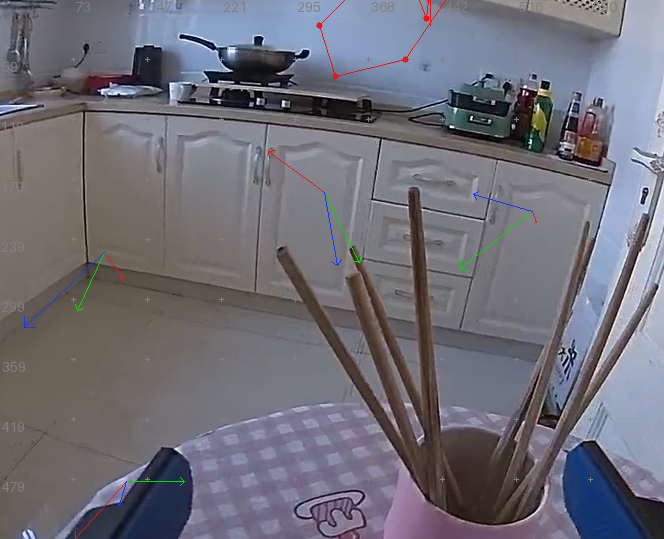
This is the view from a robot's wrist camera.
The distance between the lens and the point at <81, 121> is 6.3 feet.
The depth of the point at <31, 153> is 5.5 feet.
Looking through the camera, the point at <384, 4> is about 6.8 feet away.
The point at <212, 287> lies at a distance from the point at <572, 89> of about 5.7 feet.
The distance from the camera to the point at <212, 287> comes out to 6.9 feet.
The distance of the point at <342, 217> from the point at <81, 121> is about 3.7 feet.
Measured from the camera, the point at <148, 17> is 7.5 feet away.
